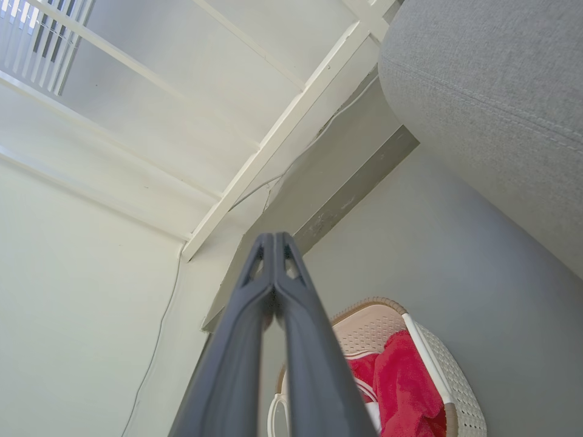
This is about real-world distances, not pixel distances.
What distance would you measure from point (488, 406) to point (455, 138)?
13.92 inches

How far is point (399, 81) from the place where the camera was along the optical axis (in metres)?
0.370

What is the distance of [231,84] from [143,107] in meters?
0.285

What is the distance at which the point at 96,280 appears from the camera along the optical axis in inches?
33.22

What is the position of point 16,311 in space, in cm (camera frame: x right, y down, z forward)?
(-75.1, 25.5, 72.4)

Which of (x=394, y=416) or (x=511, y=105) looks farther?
(x=394, y=416)

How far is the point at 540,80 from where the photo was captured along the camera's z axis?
0.652 ft

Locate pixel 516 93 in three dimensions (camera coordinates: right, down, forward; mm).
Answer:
(157, -88, 215)

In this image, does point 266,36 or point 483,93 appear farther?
point 266,36

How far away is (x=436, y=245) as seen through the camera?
1.893 ft

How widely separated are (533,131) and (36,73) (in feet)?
3.632

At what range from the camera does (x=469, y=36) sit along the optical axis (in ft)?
0.856

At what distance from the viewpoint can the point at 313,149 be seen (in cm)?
99.1

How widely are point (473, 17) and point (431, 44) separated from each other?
0.165ft

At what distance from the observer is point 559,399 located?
0.357m

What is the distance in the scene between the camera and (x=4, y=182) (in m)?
0.731

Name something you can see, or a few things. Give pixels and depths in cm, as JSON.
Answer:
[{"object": "laundry basket", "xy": [440, 370], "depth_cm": 34.1}]

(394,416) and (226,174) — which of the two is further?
(226,174)
